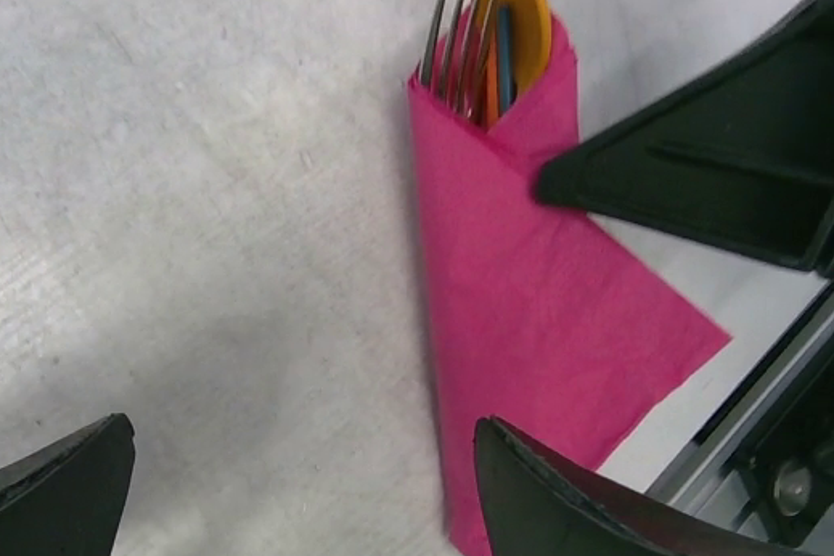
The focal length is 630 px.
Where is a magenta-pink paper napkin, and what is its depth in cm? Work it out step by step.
Position in the image: (560, 339)
Edges: (429, 310), (667, 285)
Span in pixels = sqrt((667 - 429)^2 + (310 - 285)^2) = 239 px
Real span: about 7.9 cm
Distance from the camera = focal length * real span / span in pixels = 630 * 7.9 / 239 = 20.8 cm
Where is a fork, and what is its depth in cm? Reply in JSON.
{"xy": [445, 82], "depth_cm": 21.0}
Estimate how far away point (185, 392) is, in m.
0.215
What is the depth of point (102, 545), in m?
0.130
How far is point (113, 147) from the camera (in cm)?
20.5
